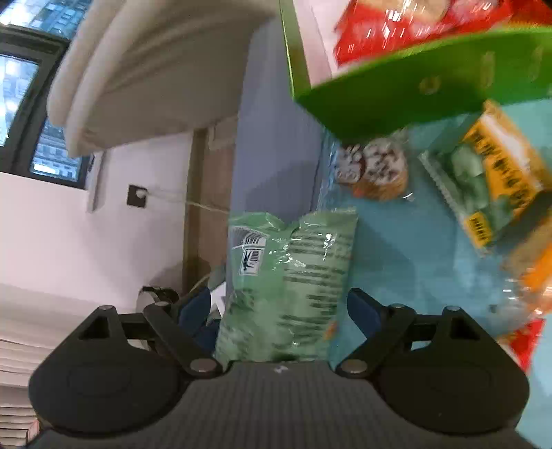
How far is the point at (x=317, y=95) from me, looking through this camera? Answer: About 118 mm.
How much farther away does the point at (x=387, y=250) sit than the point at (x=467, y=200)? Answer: About 42 mm.
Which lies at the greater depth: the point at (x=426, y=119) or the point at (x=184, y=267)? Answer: The point at (x=184, y=267).
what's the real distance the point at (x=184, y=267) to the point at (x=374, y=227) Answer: About 944 mm.
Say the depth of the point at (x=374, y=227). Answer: About 162 mm.
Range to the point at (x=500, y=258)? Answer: About 105 mm.
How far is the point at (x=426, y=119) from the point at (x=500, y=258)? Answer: About 97 mm.
